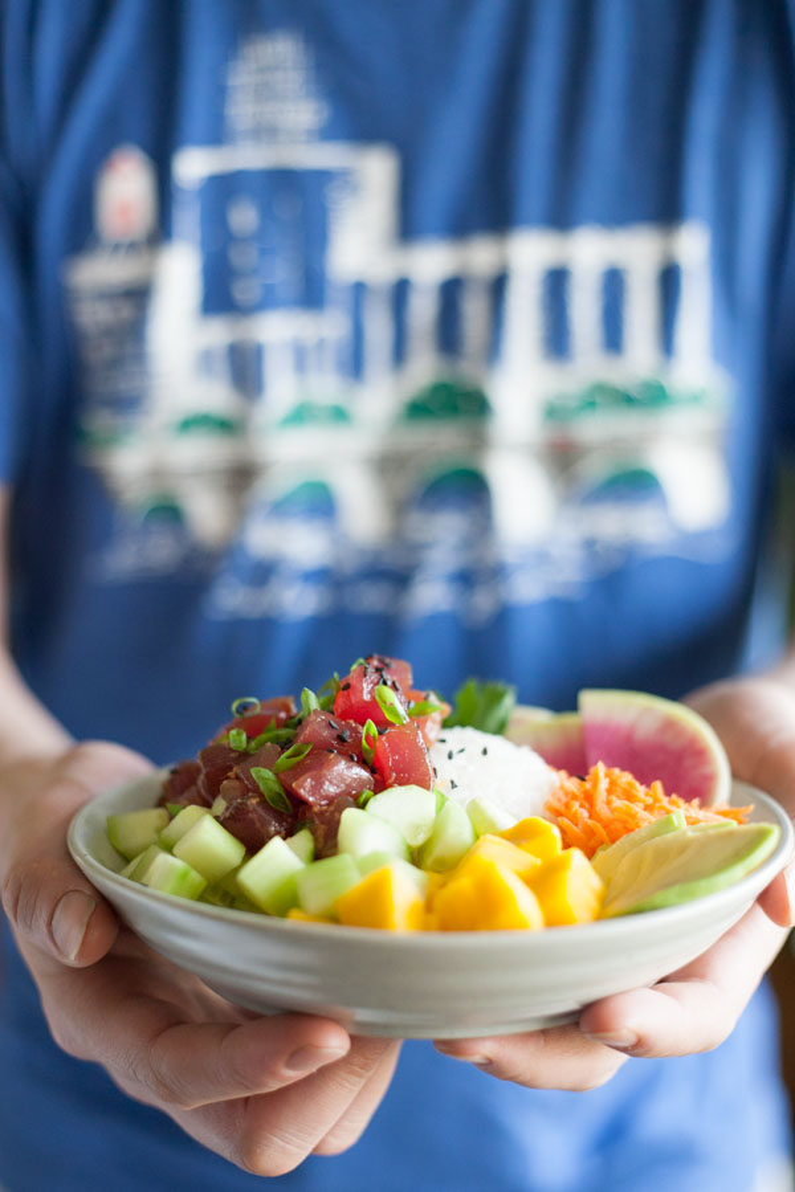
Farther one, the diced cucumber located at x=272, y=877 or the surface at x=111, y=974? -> the surface at x=111, y=974
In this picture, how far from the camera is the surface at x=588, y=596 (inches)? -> 29.8 in
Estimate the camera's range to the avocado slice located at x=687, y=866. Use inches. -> 18.1 in
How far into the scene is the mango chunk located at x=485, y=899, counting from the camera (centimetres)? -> 43.9 cm
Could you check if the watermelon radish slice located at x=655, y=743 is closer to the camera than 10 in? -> no
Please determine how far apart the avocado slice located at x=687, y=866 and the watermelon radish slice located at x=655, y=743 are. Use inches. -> 6.0 in
